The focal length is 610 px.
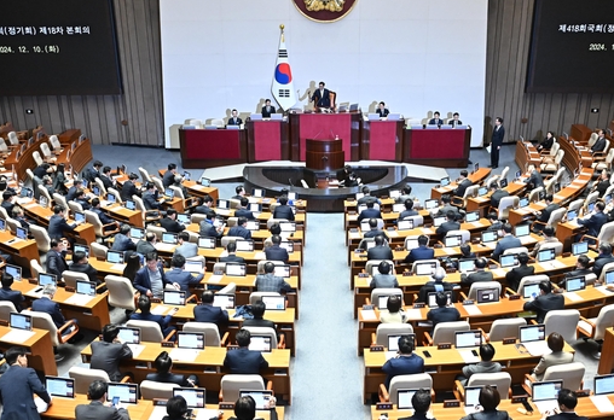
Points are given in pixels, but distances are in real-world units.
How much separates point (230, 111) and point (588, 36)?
11.4m

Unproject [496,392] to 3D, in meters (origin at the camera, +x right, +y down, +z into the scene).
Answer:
(1.65, 1.60, 5.25)

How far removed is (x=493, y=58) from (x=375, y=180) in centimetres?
693

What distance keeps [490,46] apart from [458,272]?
12.6m

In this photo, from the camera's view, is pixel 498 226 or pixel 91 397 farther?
pixel 498 226

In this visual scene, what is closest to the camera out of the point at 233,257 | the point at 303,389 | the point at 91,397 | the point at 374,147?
the point at 91,397

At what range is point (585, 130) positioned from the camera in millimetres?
19455

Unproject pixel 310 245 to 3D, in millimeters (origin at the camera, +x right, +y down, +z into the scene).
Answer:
(65, 733, 12522)

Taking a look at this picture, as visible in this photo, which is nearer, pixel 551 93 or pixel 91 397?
pixel 91 397

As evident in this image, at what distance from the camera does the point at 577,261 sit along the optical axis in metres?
9.17

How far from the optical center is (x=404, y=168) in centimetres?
1730

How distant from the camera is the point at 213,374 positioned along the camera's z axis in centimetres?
690

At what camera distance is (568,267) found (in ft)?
30.7

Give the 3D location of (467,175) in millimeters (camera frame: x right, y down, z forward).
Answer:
(4000, -858, 15166)

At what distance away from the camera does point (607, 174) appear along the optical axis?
587 inches

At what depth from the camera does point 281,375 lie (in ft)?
22.7

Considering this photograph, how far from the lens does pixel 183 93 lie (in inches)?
779

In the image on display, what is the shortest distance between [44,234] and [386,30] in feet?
40.5

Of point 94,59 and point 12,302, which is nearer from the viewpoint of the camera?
point 12,302

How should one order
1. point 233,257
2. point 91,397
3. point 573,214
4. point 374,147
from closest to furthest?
1. point 91,397
2. point 233,257
3. point 573,214
4. point 374,147

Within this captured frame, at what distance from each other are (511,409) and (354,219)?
7.13 meters

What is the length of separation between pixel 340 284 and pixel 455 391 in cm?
431

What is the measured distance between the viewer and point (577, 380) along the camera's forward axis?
20.2 ft
